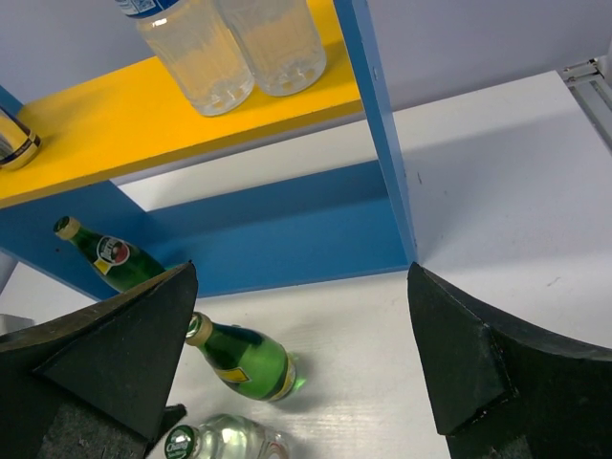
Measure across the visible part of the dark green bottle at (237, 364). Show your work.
True size ≈ 6.0 cm
Edges: (230, 387), (249, 330)
Size in pixels = √((249 - 230)² + (387 - 330)²) = 60 px
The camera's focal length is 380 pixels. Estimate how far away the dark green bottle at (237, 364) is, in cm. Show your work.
Depth = focal length · true size / size in pixels = 380 · 6.0 / 60 = 38.0 cm
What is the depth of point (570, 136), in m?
0.519
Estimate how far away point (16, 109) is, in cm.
51.1
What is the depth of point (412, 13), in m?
0.550
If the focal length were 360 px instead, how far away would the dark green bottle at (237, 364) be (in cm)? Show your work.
Depth = focal length · true size / size in pixels = 360 · 6.0 / 60 = 36.0 cm
